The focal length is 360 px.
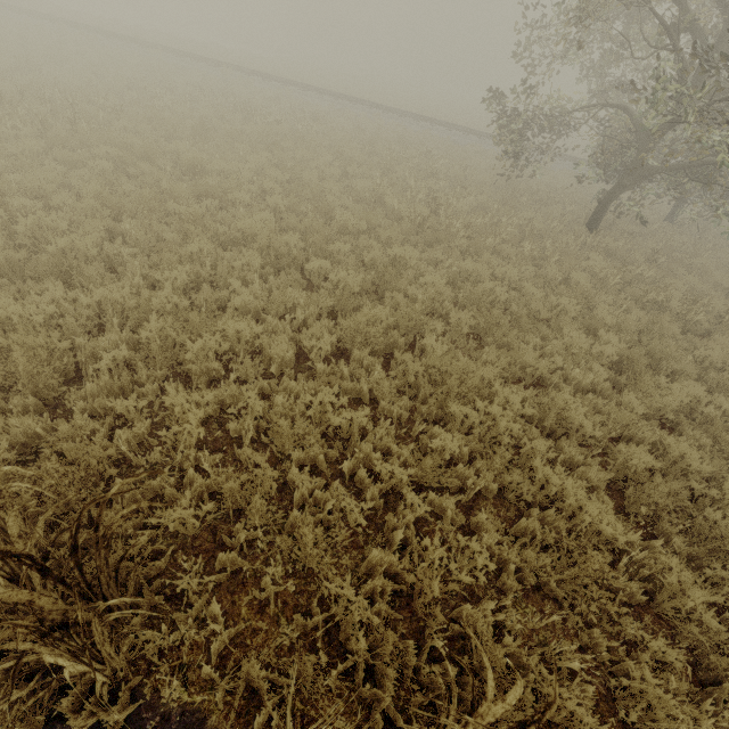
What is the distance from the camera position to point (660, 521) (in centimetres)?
455

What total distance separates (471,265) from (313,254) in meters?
3.59

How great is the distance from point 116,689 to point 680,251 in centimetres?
1874

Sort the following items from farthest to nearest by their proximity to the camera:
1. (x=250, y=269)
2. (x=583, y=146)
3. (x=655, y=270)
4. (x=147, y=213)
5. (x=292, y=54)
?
(x=292, y=54)
(x=583, y=146)
(x=655, y=270)
(x=147, y=213)
(x=250, y=269)

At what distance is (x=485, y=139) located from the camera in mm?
23766

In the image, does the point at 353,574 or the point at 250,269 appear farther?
the point at 250,269

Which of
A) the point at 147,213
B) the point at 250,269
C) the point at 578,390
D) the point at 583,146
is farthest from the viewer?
the point at 583,146

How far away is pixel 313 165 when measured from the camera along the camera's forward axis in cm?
1230

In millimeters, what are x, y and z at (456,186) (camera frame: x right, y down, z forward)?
(3677, -7149, 14617)

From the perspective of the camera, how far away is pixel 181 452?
4.19 meters

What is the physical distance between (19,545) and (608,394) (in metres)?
7.65

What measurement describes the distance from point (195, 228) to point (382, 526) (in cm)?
671

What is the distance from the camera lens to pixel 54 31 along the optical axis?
22172mm

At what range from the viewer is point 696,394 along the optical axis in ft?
21.3

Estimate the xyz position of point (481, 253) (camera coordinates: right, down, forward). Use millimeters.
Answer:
(3010, -2864, 9398)

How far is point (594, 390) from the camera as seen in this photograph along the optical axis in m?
6.46

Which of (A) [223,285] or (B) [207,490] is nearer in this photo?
(B) [207,490]

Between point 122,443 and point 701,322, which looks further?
point 701,322

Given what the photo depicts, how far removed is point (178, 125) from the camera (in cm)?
1205

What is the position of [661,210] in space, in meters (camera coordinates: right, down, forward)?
(15.19, -7.90, 18.66)

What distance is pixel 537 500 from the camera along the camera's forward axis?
448cm

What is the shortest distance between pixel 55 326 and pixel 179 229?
12.3 feet
